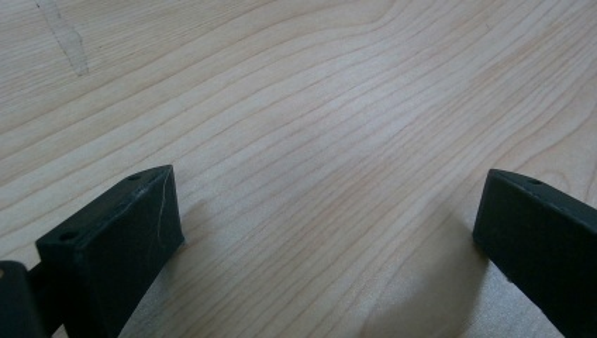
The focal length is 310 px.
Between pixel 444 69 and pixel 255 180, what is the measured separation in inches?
3.50

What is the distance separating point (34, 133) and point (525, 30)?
8.06 inches

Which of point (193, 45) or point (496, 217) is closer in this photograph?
point (496, 217)

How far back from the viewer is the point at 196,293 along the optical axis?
0.297 feet

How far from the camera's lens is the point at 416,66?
0.410 ft

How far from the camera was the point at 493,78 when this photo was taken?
0.403 feet

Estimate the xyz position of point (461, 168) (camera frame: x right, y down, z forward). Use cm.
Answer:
(5.7, 0.0, 10.7)

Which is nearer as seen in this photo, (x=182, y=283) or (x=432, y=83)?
(x=182, y=283)

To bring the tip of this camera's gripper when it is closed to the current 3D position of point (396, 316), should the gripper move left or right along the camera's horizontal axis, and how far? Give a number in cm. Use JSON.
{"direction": "right", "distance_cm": 1.9}

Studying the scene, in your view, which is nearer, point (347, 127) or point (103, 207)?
point (103, 207)

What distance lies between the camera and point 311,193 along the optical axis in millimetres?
103

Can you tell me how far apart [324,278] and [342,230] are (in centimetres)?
1.6

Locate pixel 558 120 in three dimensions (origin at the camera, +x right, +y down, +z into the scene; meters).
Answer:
(0.098, -0.019, 0.115)

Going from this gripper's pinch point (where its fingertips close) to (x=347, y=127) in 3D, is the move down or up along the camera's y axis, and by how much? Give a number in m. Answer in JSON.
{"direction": "up", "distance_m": 0.023}

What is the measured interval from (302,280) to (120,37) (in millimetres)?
127

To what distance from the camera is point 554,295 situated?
64mm

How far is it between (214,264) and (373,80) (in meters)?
0.090

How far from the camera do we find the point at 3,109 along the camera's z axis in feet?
0.383

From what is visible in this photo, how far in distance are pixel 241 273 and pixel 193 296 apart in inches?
0.60

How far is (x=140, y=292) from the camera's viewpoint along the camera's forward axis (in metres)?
0.067

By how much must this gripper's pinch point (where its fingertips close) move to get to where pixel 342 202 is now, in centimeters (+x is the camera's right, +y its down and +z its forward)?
(0.5, 0.3, -1.2)

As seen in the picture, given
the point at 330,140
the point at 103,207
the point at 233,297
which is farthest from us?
the point at 330,140

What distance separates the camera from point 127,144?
11.1 centimetres

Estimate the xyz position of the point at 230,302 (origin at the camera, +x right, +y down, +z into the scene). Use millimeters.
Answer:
(-20, 39, 90)

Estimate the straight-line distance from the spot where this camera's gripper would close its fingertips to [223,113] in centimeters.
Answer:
4.8

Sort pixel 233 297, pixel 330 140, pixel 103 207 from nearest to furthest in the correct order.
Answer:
pixel 103 207, pixel 233 297, pixel 330 140

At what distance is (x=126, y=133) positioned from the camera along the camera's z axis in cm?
11.2
